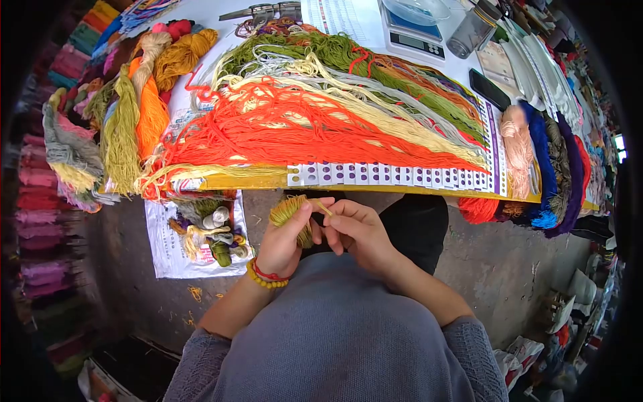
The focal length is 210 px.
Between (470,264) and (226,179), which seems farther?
(470,264)

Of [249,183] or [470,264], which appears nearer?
[249,183]

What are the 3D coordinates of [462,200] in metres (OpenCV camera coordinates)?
(0.570, -0.030, 0.645)

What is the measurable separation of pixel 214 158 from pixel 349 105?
25.6 cm

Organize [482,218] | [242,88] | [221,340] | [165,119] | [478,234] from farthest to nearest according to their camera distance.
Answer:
[478,234], [482,218], [165,119], [242,88], [221,340]

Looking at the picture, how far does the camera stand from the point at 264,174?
0.347 meters

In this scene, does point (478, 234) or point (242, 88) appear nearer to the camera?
point (242, 88)

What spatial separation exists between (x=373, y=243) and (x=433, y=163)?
0.212 meters

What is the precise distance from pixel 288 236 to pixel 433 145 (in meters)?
0.310

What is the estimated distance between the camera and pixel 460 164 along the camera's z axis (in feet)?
1.065

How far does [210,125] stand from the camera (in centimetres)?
32.2

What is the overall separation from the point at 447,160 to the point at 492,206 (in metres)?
0.492

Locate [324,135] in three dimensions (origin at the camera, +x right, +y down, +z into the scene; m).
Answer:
(0.016, -0.116, 0.315)

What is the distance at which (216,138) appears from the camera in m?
0.327

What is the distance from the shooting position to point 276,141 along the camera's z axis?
0.329m

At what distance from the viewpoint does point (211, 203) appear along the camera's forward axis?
95.1cm

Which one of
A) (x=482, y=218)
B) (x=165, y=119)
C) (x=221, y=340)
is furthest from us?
(x=482, y=218)

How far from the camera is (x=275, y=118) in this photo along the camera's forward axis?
0.319m

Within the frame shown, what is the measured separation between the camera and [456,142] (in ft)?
1.070

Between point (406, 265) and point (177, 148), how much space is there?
18.32 inches

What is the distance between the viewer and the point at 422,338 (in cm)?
16.9

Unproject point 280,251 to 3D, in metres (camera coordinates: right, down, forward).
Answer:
(-0.040, 0.051, 0.240)

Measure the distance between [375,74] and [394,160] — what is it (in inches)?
6.84
